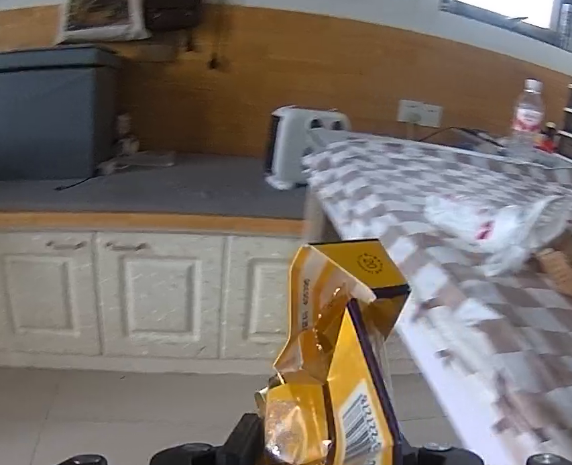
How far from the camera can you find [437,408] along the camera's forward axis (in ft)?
4.47

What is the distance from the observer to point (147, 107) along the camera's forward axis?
1661mm

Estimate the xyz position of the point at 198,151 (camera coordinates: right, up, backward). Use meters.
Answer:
(-0.307, 0.288, -1.743)

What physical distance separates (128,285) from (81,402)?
0.35m

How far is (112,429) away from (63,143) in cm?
79.7

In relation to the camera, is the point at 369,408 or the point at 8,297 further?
the point at 8,297

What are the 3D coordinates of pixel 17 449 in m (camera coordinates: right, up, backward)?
(-0.683, -0.509, -1.034)

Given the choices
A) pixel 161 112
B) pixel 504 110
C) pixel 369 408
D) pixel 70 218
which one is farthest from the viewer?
pixel 504 110

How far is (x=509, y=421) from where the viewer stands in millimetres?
285

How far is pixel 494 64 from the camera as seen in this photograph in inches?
70.12

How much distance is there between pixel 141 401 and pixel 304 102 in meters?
1.13

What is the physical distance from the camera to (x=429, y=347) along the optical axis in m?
0.43

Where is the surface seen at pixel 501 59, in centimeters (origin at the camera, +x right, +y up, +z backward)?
(82.8, 71.3, -177.9)

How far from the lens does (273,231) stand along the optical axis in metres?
1.26

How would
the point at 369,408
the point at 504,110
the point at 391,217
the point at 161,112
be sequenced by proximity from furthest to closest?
the point at 504,110
the point at 161,112
the point at 391,217
the point at 369,408

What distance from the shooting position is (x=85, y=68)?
4.168 ft

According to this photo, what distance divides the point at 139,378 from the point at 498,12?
1.90m

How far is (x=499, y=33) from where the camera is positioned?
1751mm

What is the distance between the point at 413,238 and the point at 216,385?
3.370 feet

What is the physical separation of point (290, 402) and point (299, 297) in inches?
1.38

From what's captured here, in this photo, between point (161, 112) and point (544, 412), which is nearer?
point (544, 412)

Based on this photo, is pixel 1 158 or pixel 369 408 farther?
pixel 1 158

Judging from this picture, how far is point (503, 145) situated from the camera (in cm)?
165.0
